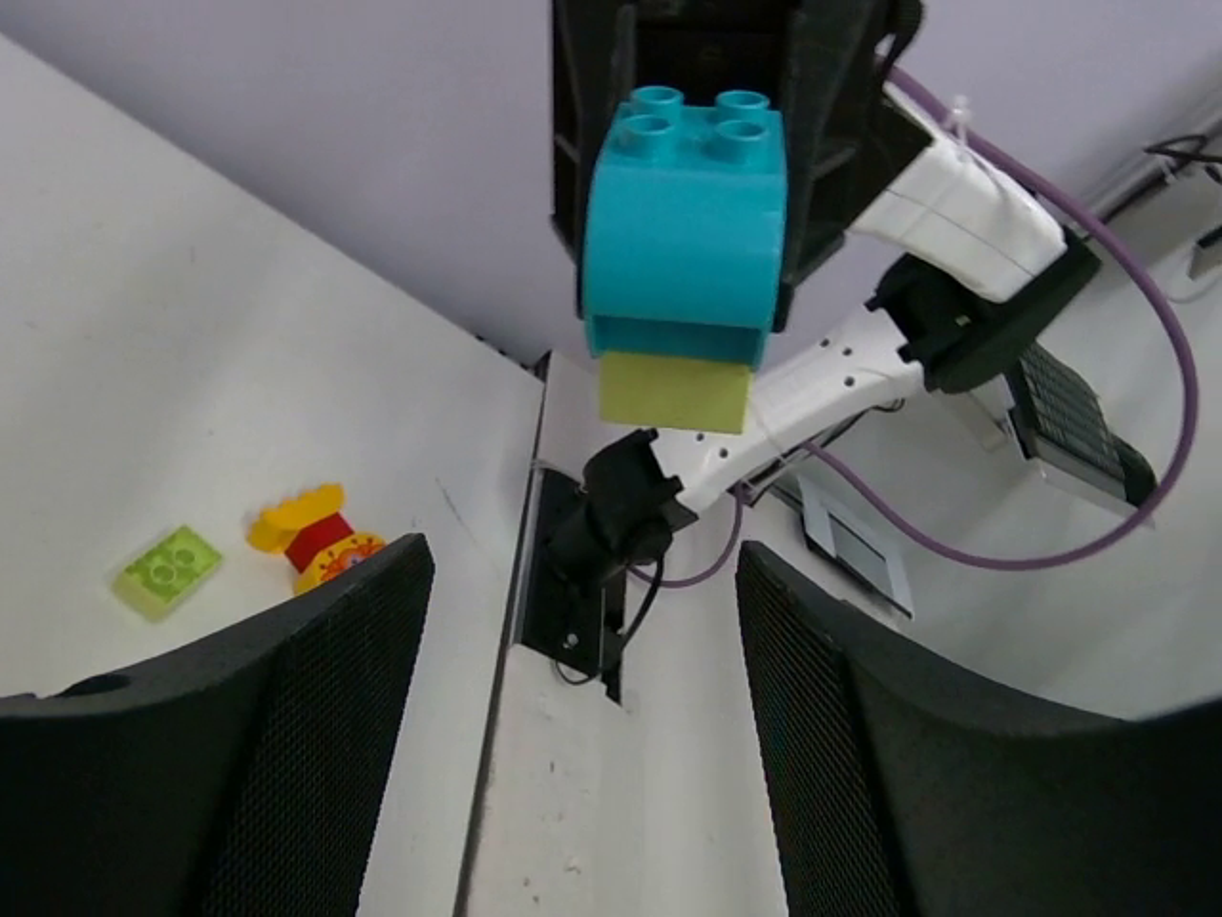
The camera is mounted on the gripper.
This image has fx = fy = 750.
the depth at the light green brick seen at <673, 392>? About 15.9 cm.
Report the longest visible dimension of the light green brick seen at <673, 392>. About 3.2 cm.
